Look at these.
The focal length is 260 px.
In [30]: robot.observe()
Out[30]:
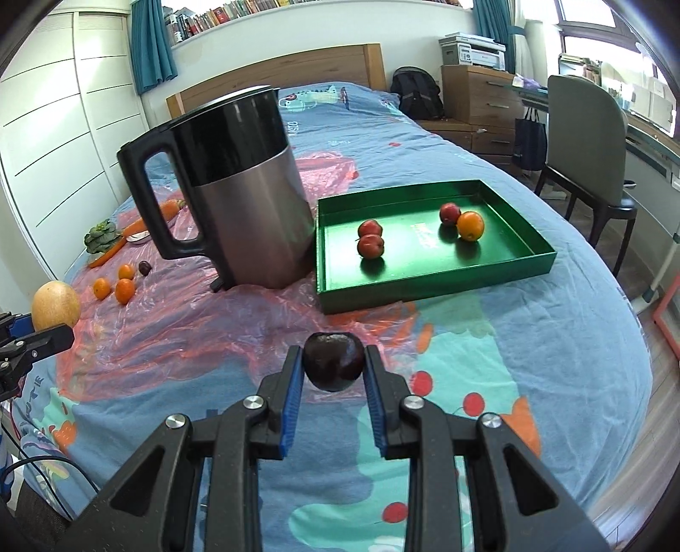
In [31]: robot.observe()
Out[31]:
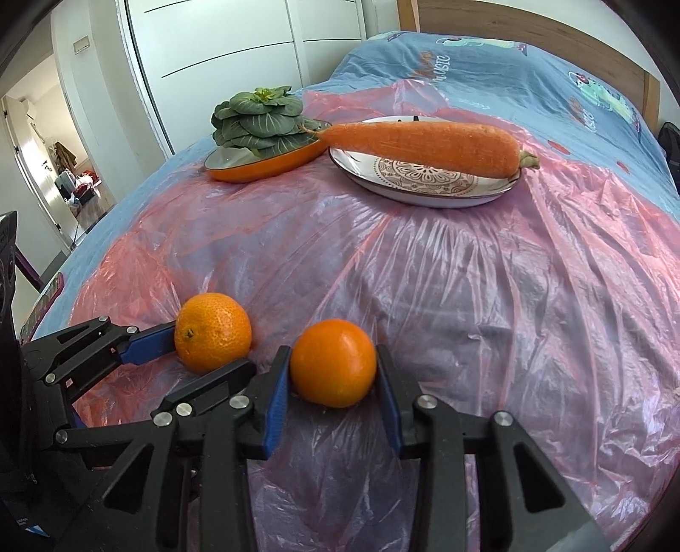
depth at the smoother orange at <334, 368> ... 9.2 cm
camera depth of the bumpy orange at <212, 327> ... 11.4 cm
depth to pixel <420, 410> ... 7.1 cm
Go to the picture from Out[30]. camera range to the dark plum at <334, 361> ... 10.7 cm
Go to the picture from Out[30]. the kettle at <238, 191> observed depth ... 23.5 cm
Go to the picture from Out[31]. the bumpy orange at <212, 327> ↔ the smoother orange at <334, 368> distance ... 6.3 cm
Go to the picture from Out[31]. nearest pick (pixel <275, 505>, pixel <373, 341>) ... pixel <275, 505>
